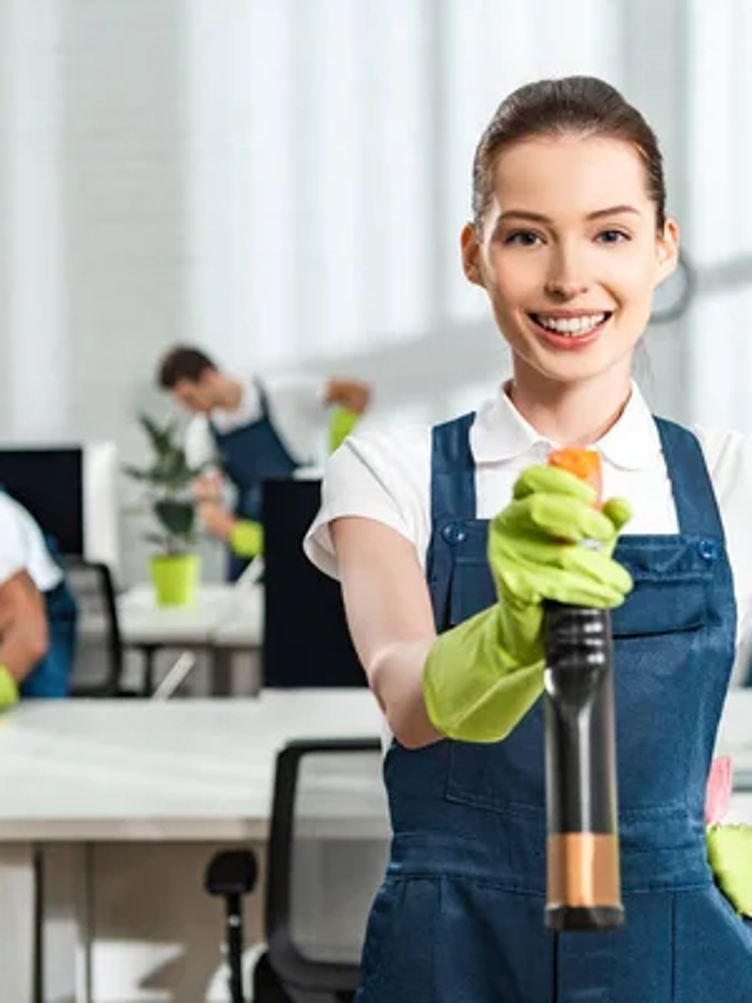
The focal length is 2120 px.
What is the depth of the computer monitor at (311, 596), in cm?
343.6
